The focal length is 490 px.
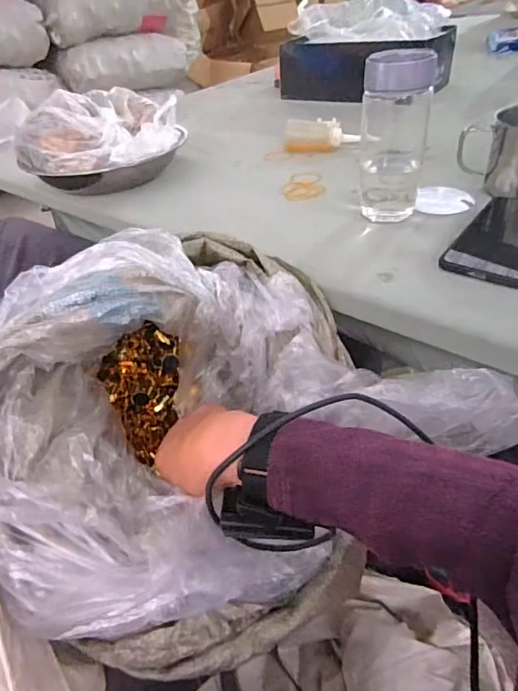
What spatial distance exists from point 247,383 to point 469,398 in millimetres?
185

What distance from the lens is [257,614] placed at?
16.06 inches

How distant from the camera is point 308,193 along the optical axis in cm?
65.0

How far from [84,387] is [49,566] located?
0.464ft

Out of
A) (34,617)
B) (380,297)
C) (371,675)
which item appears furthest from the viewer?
(371,675)

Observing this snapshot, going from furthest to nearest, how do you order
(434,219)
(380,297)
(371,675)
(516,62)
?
(516,62), (371,675), (434,219), (380,297)

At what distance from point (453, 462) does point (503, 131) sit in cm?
42.3

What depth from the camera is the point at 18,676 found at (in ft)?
1.05

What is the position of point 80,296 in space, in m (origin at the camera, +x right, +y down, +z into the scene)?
(-0.143, -0.040, 0.374)

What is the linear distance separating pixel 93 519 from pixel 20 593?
0.231 ft

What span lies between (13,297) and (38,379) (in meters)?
0.07

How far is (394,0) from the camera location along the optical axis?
1032 mm

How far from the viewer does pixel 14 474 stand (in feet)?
1.16

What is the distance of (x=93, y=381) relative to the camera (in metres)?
0.44

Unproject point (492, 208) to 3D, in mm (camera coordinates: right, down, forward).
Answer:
(290, -175, 631)

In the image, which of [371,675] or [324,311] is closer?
[324,311]

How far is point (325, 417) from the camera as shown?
0.43 meters

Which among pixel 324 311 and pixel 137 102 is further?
pixel 137 102

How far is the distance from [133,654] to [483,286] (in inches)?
16.46

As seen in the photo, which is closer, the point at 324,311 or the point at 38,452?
the point at 38,452

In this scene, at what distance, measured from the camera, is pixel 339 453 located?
342mm

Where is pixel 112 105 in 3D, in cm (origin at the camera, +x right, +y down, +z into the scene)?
(-23.0, -37.7, 71.3)

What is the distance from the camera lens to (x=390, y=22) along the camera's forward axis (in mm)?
945
